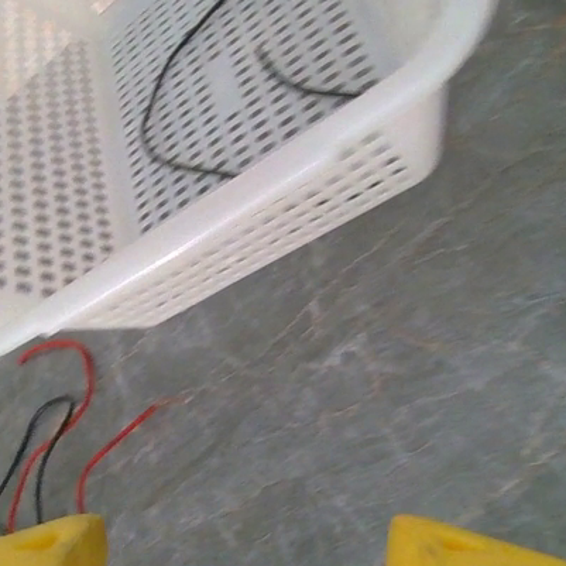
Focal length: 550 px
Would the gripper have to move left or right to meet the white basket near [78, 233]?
Left
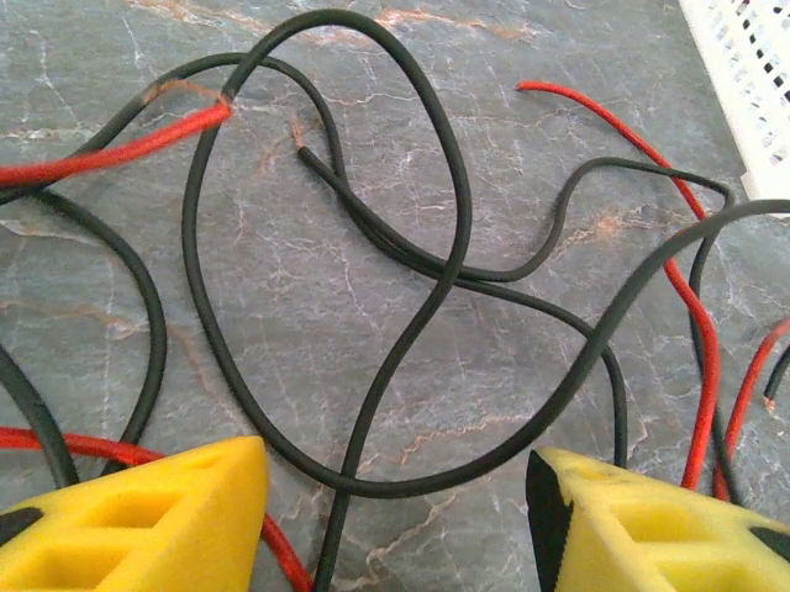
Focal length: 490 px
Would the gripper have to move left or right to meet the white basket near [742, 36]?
Right
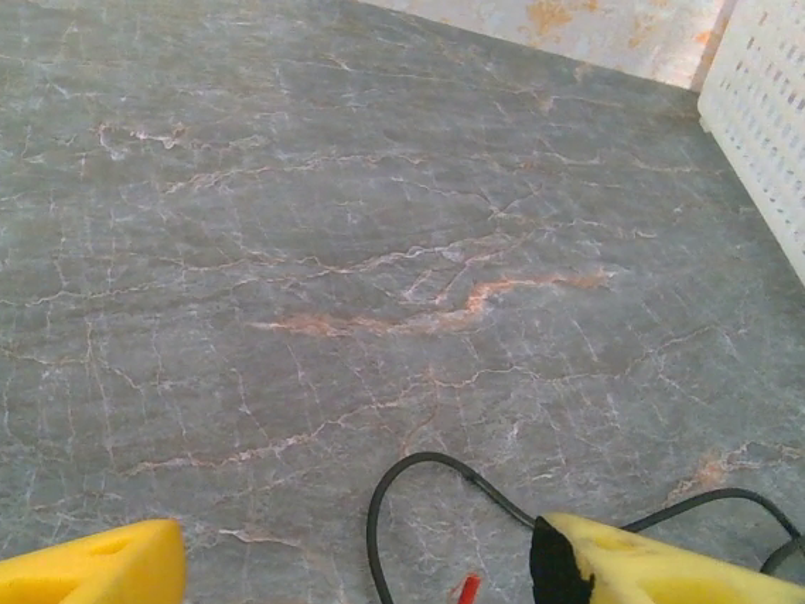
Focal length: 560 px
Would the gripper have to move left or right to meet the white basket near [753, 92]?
Right
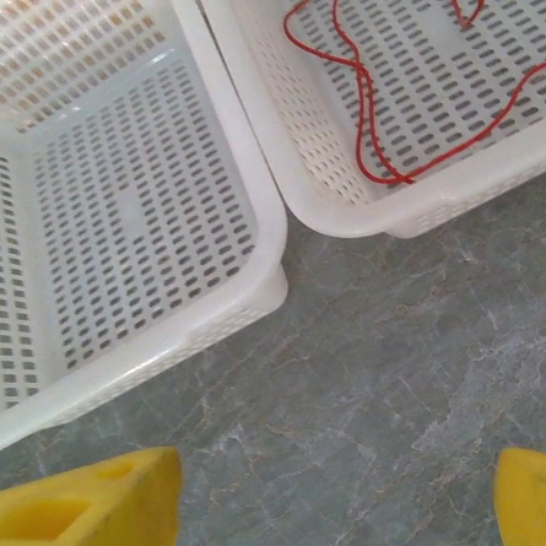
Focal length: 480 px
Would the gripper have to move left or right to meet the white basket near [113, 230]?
Left
